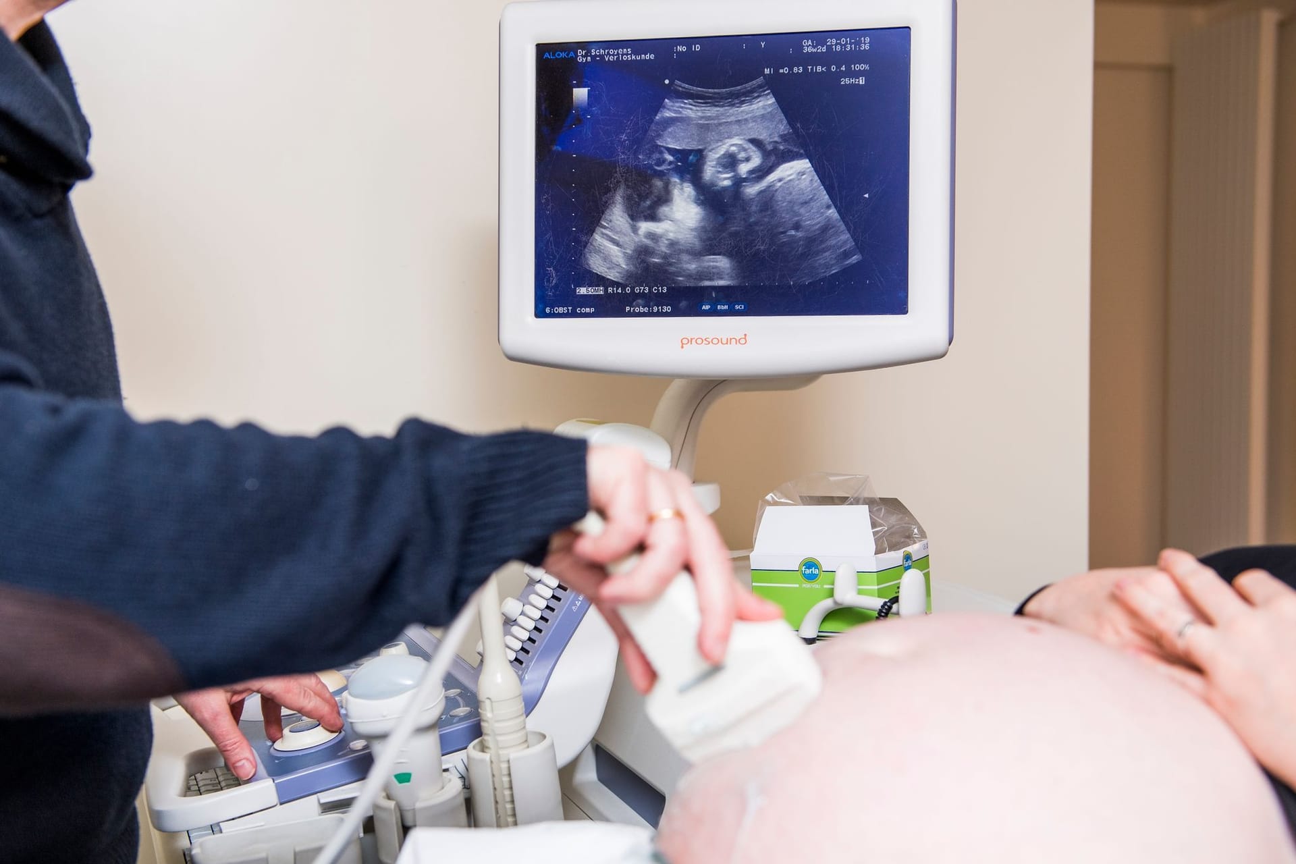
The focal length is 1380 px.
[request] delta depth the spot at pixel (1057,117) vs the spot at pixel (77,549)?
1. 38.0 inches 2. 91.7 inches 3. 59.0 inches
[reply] 1. 38.0 inches
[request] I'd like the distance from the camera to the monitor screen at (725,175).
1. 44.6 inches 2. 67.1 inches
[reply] 1. 44.6 inches
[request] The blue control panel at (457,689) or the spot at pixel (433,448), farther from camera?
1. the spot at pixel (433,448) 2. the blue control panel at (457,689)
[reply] 2. the blue control panel at (457,689)
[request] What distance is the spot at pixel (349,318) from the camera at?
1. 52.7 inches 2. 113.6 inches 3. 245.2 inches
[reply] 1. 52.7 inches
